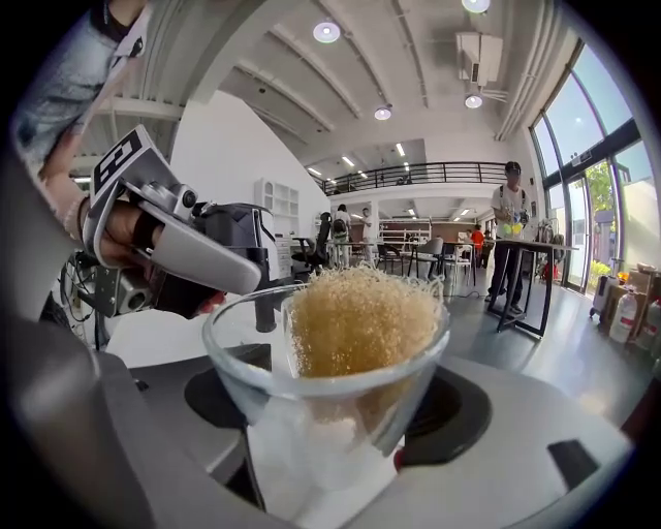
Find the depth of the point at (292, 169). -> Looks like 3.26 m.
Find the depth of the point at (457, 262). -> Looks like 2.12 m.
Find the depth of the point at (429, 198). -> Looks like 4.80 m.
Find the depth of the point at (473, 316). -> Looks like 1.18 m.
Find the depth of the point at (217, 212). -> Looks like 1.22 m.
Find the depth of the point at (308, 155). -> Looks like 6.51 m.
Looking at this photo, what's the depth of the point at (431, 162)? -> 4.40 m, roughly.
